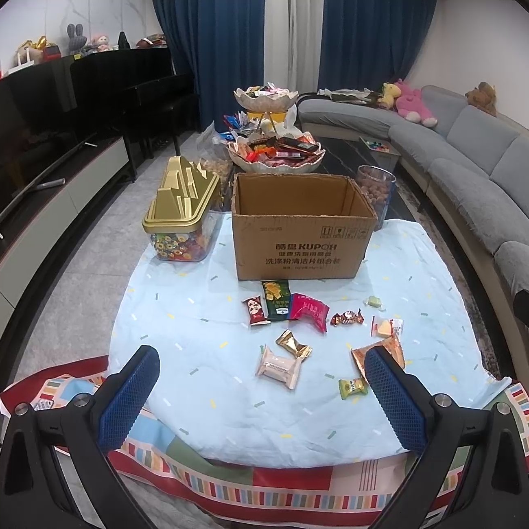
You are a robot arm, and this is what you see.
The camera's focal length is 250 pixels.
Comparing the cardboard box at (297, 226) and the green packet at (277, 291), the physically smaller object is the green packet.
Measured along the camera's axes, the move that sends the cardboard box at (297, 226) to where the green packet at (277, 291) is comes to 2.7 centimetres left, 10.2 centimetres down and 7.2 centimetres forward.
